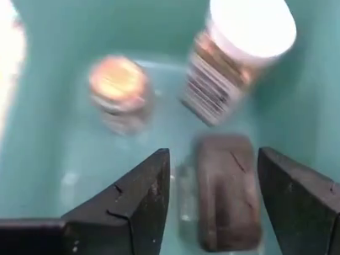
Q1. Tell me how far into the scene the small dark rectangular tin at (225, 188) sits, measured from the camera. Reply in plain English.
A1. The small dark rectangular tin at (225, 188) has a depth from the camera of 174 millimeters.

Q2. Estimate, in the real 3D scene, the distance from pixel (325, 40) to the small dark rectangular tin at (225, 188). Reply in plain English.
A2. The distance from pixel (325, 40) to the small dark rectangular tin at (225, 188) is 109 millimeters.

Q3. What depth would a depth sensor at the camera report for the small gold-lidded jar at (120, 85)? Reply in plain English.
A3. The small gold-lidded jar at (120, 85) is at a depth of 170 millimeters.

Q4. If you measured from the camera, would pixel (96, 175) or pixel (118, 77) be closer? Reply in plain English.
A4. From the camera's viewpoint, the closer of pixel (96, 175) and pixel (118, 77) is pixel (118, 77).

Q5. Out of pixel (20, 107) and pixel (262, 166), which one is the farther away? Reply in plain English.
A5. Between pixel (20, 107) and pixel (262, 166), the more distant from the lens is pixel (20, 107).

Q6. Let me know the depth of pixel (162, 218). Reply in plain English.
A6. By my estimate, pixel (162, 218) is 91 millimeters from the camera.

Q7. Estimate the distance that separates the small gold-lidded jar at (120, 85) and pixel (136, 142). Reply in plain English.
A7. The vector from the small gold-lidded jar at (120, 85) to pixel (136, 142) has a length of 66 millimeters.

